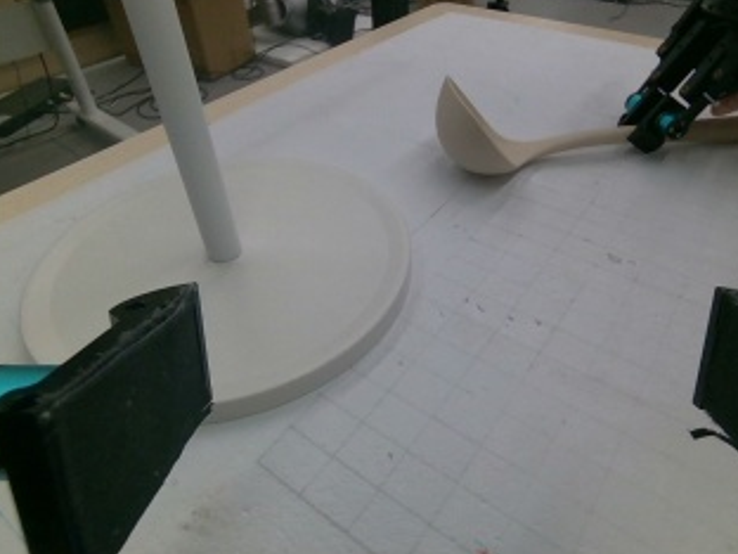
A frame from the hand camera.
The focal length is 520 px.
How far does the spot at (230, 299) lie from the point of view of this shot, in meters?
0.266 m

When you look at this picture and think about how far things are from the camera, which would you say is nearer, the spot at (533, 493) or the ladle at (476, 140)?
The spot at (533, 493)

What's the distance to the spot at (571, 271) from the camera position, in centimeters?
28.8 cm

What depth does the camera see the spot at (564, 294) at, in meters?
0.274 m

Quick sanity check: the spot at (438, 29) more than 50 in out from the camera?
No

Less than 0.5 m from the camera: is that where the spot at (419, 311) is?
Yes

